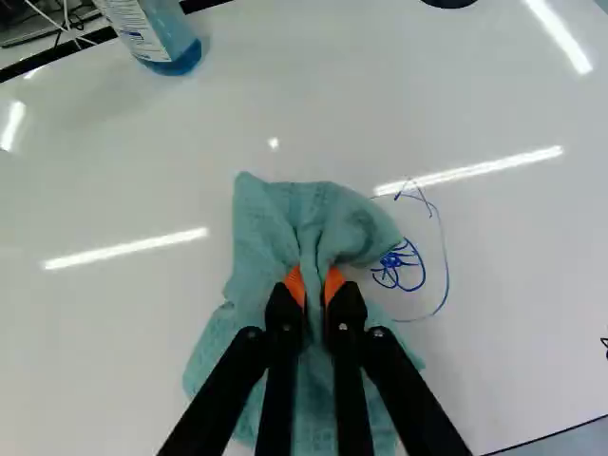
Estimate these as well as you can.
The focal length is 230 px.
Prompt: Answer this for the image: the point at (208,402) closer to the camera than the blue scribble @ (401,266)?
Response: yes

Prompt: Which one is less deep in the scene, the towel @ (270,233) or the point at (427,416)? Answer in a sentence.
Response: In this photo, of the towel @ (270,233) and the point at (427,416), the one closer to the camera is the point at (427,416).

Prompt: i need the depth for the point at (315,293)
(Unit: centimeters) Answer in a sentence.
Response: From the viewpoint of this photo, the point at (315,293) is 16.0cm away.

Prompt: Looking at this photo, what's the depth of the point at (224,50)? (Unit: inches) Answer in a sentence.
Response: The z-distance from the camera to the point at (224,50) is 12.1in.

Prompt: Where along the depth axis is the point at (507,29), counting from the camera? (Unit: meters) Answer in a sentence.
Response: In camera coordinates, the point at (507,29) has a depth of 0.274m.

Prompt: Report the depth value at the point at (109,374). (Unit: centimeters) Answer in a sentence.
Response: The camera is separated from the point at (109,374) by 19.9cm.

